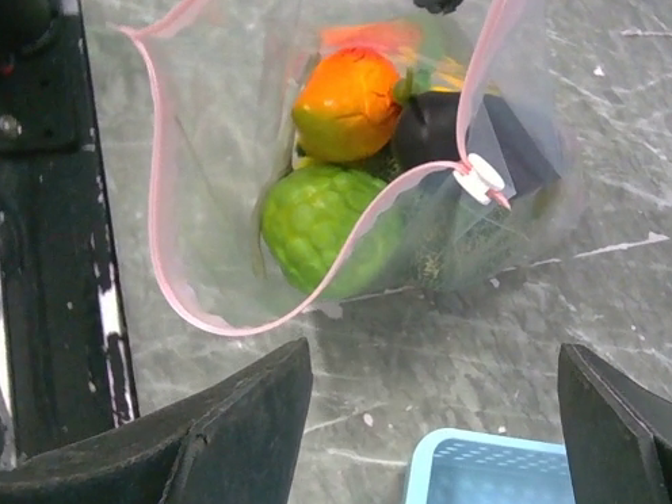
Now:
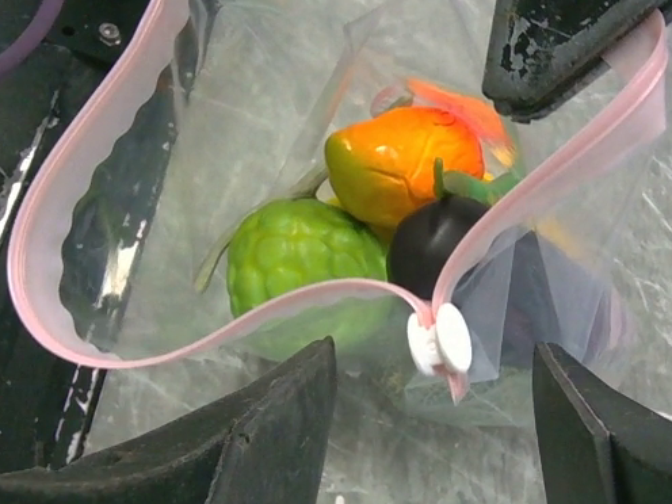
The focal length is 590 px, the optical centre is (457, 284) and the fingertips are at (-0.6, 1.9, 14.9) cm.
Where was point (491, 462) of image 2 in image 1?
[484, 341]
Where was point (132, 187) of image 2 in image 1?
[89, 243]
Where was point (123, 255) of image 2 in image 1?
[106, 300]
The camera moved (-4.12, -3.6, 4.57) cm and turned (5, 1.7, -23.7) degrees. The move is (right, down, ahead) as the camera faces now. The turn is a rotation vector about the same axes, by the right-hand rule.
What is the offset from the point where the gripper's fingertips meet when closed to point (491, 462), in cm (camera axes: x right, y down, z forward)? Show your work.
Match in image 1: (484, 341)
Lens distortion: small
Without the rotation = (484, 341) rotated by (-5, -1.7, 23.7) degrees = (431, 395)
Disparity in y = 395 - 462 = -67 px
Pixels from centre = 395 - 284 = 111 px
Depth = (focal length × move down - pixels from centre × move ahead) / disparity = (590 × (-3.6) - 111 × 4.57) / (-67) = (-2124 - 507.27) / (-67) = -2631.27 / (-67) = 39.3 cm
Right of the camera = (x - centre x) × depth / focal length = (491 - 457) × 39.3 / 590 = 2.3 cm
Down from the camera = (y - centre y) × depth / focal length = (462 - 284) × 39.3 / 590 = 11.9 cm
Offset = (right, down, depth) - fingertips = (2.3, 11.9, 39.3) - (-0.6, 1.9, 14.9) = (2.9, 10.0, 24.4) cm
Between the fingers? no
